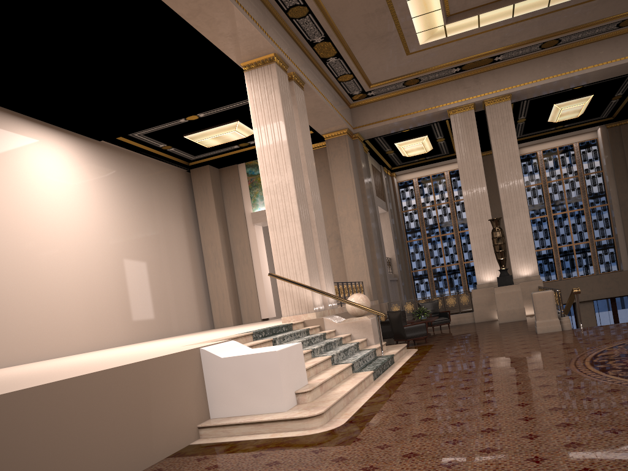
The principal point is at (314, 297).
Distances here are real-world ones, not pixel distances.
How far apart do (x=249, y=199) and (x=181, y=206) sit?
7.37 feet

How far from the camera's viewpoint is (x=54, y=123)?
1257cm

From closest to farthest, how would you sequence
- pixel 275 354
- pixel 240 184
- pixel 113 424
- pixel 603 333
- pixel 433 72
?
1. pixel 113 424
2. pixel 275 354
3. pixel 603 333
4. pixel 433 72
5. pixel 240 184

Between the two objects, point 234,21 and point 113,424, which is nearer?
point 113,424

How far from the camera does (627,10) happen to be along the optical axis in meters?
13.5

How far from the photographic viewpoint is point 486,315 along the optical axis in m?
15.7

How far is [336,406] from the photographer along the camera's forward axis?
19.8 feet

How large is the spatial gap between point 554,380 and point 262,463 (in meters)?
3.45

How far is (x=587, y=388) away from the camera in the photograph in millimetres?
5345

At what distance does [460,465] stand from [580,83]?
15391 millimetres

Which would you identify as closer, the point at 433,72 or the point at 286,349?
the point at 286,349

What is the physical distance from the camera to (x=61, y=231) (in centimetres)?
1238

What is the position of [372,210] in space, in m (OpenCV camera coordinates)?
(1.89, -2.83, 17.47)

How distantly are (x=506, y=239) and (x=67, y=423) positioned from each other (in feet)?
46.4

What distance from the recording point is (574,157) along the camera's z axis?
2170 centimetres

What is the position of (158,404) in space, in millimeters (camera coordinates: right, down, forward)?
(-1509, 1038, 5244)

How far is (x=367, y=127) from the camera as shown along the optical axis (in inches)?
656

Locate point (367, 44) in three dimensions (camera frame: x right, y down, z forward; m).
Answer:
(1.29, -6.16, 13.16)

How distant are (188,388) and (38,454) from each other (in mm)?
2032

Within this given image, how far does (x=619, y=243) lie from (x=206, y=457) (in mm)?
20630

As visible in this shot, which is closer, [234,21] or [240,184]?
[234,21]

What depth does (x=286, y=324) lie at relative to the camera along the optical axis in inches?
390

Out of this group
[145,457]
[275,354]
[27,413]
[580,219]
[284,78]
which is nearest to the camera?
[27,413]
